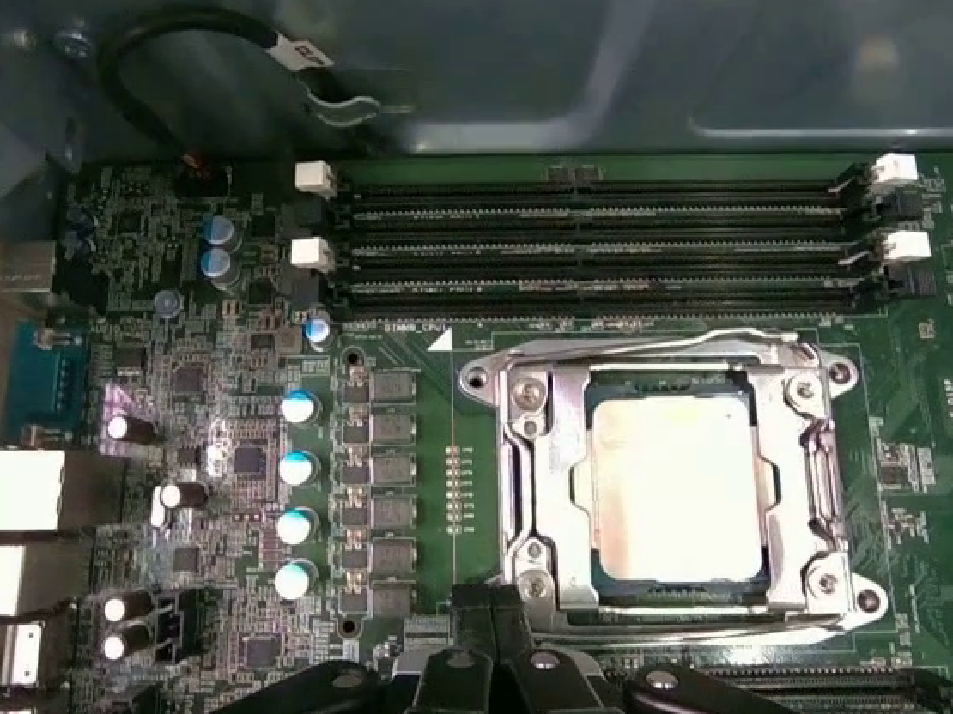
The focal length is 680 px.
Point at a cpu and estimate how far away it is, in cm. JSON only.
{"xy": [673, 488], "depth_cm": 16.3}
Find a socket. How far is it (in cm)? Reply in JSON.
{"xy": [828, 493], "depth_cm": 16.5}
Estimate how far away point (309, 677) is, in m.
0.103
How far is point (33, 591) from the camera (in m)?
0.145
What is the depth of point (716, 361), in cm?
17.3
